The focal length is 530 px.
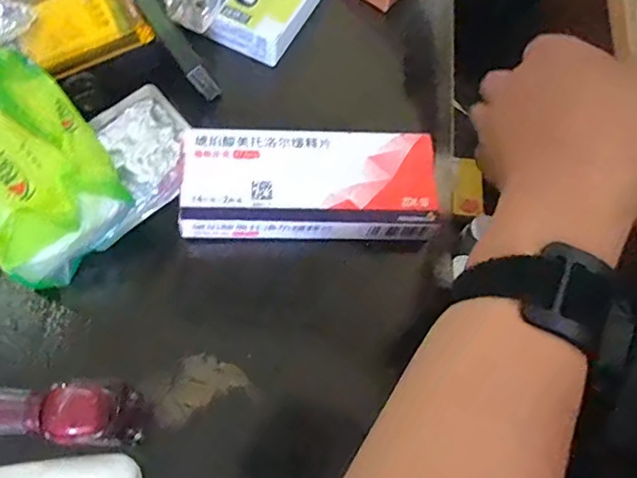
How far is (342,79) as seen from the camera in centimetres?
53.4

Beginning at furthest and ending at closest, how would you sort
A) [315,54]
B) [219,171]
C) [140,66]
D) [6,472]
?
[315,54], [140,66], [219,171], [6,472]

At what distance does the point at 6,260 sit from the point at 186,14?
178 millimetres

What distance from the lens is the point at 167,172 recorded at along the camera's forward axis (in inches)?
11.69

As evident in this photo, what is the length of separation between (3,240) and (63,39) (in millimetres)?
127

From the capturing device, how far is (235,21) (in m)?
0.32

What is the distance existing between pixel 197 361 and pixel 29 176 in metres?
0.12

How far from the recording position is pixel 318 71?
52.8cm

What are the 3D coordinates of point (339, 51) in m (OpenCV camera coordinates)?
(0.020, -0.181, 0.522)

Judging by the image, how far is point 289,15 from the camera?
32.8cm

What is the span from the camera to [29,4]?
30.2 cm

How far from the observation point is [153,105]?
0.31 m

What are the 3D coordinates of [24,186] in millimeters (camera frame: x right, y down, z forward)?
(-144, -26, 246)

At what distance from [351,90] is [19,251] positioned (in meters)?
0.38

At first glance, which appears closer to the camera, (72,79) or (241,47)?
(72,79)

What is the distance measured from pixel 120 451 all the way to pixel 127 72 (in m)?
0.21

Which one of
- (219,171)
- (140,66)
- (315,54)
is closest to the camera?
(219,171)

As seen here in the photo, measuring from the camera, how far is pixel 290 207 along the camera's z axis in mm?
279

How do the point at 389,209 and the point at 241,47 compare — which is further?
the point at 241,47

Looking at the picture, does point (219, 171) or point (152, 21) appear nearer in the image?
point (219, 171)

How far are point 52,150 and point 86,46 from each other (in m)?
0.08

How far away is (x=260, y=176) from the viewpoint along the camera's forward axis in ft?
0.93

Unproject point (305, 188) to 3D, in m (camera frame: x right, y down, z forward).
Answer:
(-0.007, -0.027, 0.284)
